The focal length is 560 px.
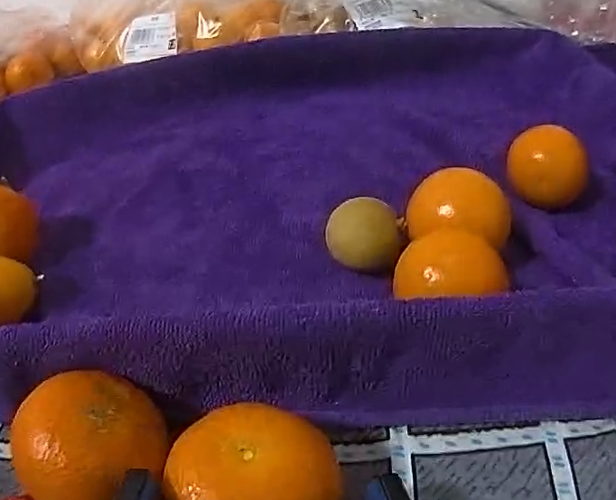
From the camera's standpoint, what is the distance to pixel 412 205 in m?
0.175

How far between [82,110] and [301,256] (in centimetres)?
18.0

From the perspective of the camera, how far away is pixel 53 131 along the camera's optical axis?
291mm

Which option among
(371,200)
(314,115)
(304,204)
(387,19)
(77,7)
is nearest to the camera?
(371,200)

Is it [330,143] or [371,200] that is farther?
[330,143]

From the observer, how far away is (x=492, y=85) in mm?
272

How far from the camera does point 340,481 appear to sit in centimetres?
11.3

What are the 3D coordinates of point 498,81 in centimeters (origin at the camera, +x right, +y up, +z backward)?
(9.9, 9.1, -27.2)

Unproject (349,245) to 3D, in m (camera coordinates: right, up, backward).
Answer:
(0.013, 0.001, -0.174)

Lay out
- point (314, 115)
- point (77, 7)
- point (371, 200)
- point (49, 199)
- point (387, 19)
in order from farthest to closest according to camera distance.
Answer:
point (77, 7) → point (387, 19) → point (314, 115) → point (49, 199) → point (371, 200)

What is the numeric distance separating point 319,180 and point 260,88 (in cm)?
9.2

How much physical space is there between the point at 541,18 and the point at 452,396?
0.885ft

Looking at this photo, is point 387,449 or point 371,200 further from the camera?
point 371,200

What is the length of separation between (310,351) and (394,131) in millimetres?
154

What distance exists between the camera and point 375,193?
0.708 feet

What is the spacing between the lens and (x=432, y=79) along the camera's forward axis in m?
0.281

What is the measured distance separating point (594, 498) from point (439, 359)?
0.055 meters

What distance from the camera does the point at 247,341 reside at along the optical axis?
127 millimetres

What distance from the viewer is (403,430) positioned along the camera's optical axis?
140mm

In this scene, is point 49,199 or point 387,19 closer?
point 49,199

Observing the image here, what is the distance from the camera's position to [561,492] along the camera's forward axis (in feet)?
0.391

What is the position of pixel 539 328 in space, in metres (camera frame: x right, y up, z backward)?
(0.055, -0.017, -0.123)

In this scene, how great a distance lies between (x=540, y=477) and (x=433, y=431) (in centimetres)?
3.1
